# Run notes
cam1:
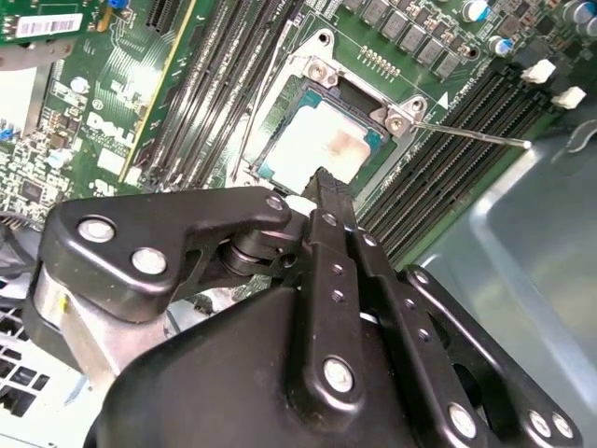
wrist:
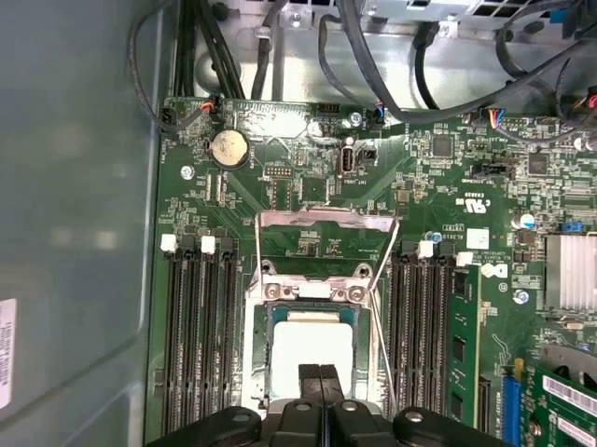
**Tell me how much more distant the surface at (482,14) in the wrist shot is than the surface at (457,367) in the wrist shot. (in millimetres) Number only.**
29

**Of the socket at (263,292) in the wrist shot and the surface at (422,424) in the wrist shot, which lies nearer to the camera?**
surface at (422,424) in the wrist shot

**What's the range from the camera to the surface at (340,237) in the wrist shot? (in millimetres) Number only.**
211

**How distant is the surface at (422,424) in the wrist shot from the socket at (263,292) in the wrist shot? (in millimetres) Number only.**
117

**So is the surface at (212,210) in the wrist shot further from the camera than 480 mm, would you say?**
Nope.

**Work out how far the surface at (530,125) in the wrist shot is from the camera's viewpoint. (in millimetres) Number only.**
218

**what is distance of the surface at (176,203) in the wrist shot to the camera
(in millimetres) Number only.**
209

